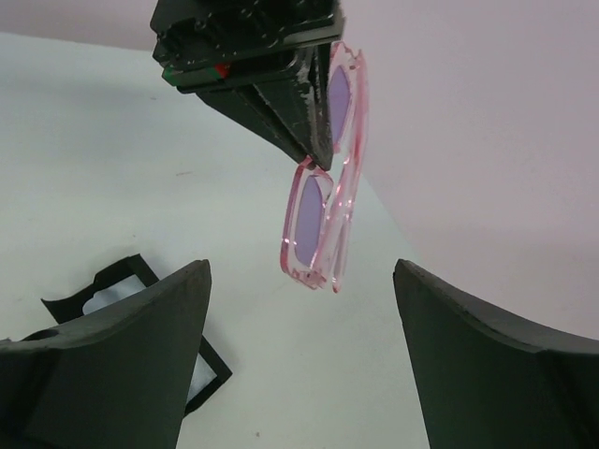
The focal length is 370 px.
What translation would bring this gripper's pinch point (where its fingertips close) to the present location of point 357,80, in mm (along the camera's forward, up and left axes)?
(79, 108, -35)

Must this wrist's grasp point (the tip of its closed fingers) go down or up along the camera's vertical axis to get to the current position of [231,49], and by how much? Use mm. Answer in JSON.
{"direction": "up", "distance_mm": 79}

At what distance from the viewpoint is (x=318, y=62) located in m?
0.169

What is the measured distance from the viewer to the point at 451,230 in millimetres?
650

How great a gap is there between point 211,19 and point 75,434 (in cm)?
12.6

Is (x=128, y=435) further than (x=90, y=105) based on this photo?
No

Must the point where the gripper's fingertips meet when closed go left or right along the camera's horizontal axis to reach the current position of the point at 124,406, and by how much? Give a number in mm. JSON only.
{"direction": "left", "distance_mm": 39}

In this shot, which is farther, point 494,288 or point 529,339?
point 494,288

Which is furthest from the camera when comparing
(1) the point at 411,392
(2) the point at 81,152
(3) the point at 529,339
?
(1) the point at 411,392

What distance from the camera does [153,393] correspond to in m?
0.097

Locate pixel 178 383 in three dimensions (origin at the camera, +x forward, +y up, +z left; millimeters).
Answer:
(114, -49, 39)

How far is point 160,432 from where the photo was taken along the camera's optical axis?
3.97 inches

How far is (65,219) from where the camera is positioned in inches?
15.17

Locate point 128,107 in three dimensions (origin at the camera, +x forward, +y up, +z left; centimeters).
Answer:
(50.9, 16.8, 24.5)

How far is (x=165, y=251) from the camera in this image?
429 millimetres

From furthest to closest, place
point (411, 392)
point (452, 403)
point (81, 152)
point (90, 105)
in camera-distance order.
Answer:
point (411, 392), point (90, 105), point (81, 152), point (452, 403)

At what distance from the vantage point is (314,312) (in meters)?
0.504

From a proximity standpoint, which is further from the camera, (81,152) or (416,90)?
(416,90)

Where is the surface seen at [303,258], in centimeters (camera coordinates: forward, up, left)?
(18.4, -1.6, 0.0)

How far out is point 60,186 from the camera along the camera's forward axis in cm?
40.0

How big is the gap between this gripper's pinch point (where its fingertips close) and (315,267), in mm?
39

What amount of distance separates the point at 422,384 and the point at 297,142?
0.119 m

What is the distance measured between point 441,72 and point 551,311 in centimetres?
42.3

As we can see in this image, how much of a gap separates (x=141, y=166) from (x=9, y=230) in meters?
0.163

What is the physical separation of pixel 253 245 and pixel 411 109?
38.1cm

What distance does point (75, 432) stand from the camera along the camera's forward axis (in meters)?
0.068

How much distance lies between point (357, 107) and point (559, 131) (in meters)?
0.434
